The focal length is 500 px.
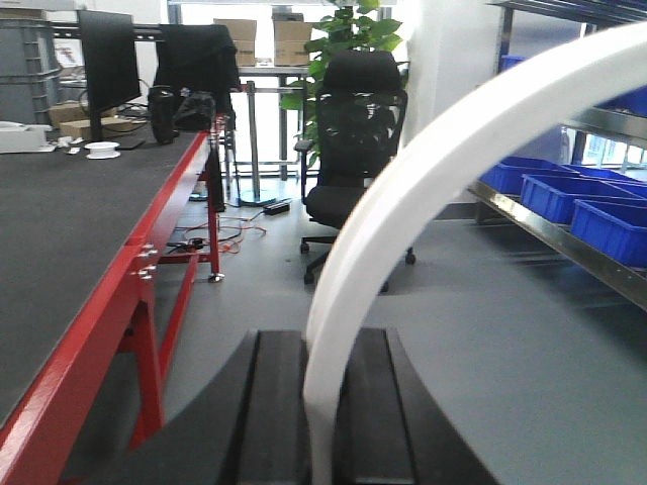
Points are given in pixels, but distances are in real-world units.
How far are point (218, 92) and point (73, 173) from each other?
44.30 inches

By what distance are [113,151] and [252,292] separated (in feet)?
3.019

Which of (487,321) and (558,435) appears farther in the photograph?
(487,321)

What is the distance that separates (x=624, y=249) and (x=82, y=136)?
1990mm

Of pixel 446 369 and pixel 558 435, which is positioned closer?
pixel 558 435

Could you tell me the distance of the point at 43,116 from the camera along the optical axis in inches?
81.90

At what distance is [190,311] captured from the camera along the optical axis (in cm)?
212.7

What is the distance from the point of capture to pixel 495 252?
2.716 metres

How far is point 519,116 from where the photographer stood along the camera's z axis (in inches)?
2.92

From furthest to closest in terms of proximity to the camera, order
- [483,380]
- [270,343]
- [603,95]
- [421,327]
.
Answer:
[421,327] → [483,380] → [270,343] → [603,95]

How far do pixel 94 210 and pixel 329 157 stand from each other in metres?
1.533

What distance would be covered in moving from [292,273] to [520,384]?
1.127 m

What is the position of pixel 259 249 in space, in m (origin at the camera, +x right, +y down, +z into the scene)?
(-0.295, 0.156, 2.706)

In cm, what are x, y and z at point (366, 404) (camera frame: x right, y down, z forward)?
(0.9, 3.1, 8.4)

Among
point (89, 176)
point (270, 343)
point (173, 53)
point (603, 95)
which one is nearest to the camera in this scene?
point (603, 95)

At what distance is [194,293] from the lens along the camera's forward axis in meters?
2.276

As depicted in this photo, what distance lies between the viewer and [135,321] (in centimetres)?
102.4

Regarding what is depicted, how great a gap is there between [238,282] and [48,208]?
49.46 inches

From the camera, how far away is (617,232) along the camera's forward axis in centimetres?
181.1

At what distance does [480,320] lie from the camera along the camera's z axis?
6.875ft

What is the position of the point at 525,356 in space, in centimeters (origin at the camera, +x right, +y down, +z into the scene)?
(79.3, 51.0, 188.4)

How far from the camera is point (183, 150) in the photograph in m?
1.755

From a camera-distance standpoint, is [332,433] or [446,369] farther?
[446,369]
